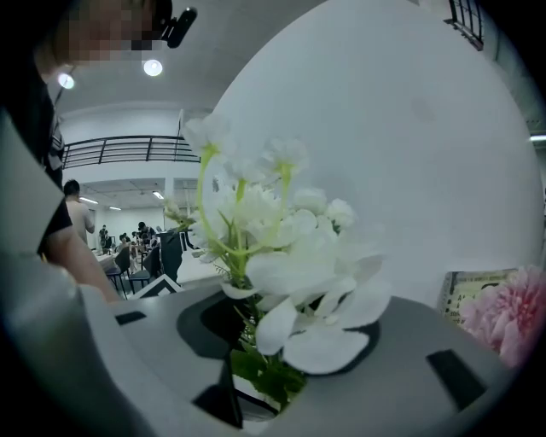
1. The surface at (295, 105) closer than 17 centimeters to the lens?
no
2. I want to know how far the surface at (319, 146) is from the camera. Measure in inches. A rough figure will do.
13 inches.
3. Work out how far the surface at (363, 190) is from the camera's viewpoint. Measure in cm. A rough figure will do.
26 centimeters from the camera.
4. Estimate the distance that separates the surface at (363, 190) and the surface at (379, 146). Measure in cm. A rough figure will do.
Roughly 11 centimeters.
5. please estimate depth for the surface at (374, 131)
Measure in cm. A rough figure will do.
Roughly 22 centimeters.
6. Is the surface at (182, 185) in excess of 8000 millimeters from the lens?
no
